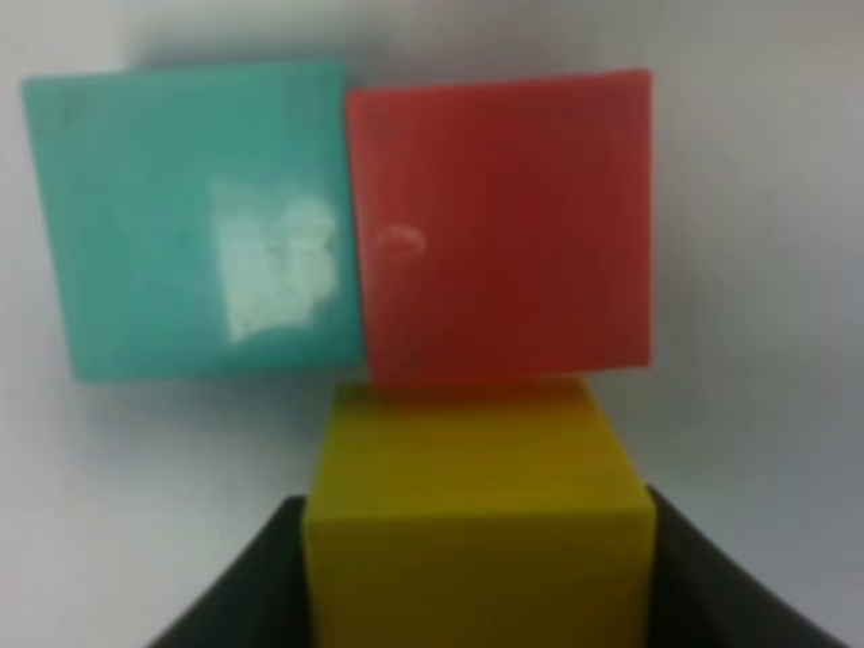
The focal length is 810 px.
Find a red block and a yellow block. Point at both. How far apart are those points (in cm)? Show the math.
Red block: at (500, 224), depth: about 10.6 cm
Yellow block: at (479, 520), depth: about 9.6 cm
Difference in the image plane: about 3.6 cm
Depth difference = 10.6 - 9.6 = 1.0 cm
Total distance = sqrt(difference in the image plane^2 + depth difference^2) = sqrt(3.6^2 + 1.0^2) = 3.7 cm
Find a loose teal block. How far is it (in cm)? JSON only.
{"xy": [204, 216], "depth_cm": 10.9}
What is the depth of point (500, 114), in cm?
10.3
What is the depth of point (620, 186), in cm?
10.5
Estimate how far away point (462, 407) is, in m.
0.12
